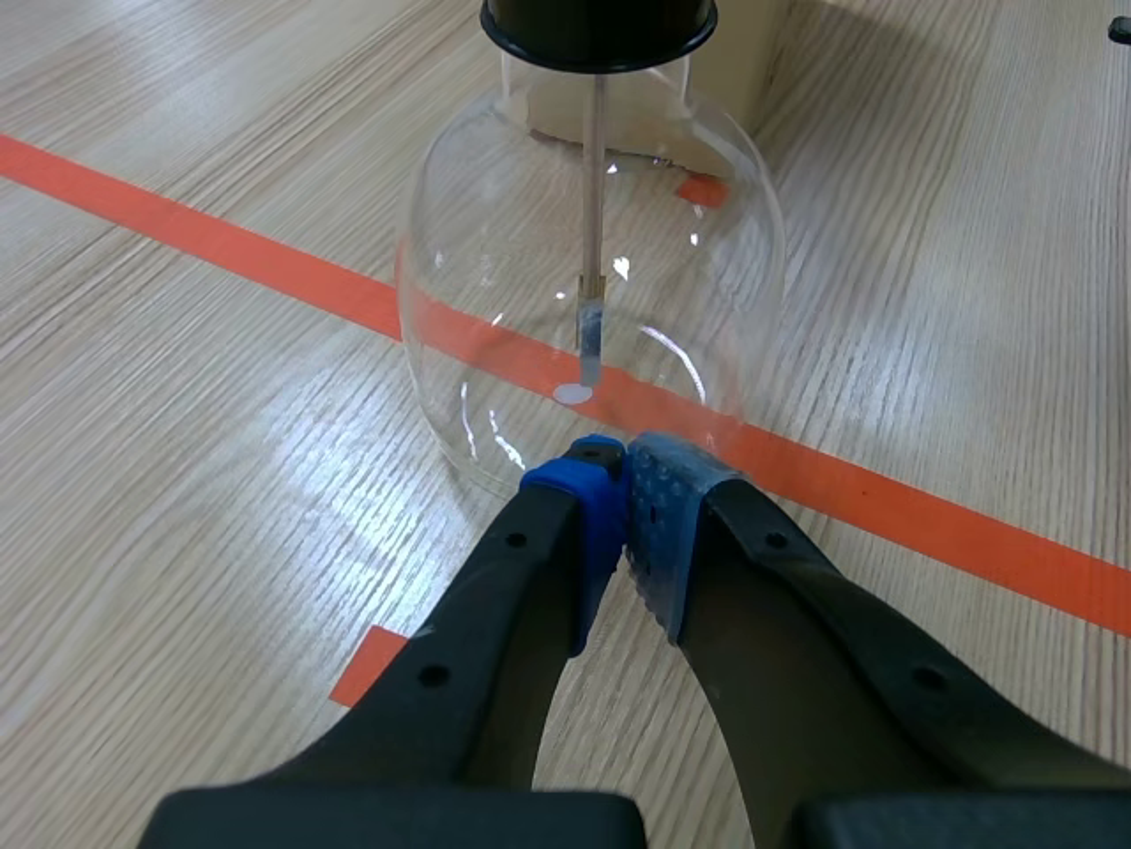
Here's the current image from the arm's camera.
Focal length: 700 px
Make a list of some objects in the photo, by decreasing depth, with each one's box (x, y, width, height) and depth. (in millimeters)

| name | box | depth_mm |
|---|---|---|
| beige box | [691, 0, 99, 133] | 245 |
| orange tape | [0, 136, 1131, 501] | 178 |
| orange tape | [330, 626, 78, 82] | 169 |
| clear glass light bulb | [396, 57, 389, 438] | 132 |

